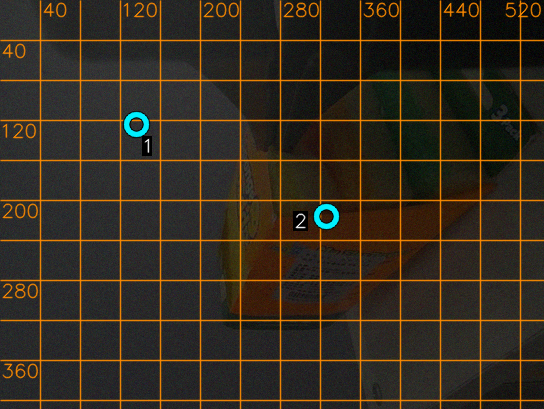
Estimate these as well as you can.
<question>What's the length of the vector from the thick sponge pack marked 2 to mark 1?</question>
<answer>0.549 meters.</answer>
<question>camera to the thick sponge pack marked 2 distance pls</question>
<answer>0.125 meters.</answer>
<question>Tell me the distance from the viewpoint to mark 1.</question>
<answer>0.602 meters.</answer>
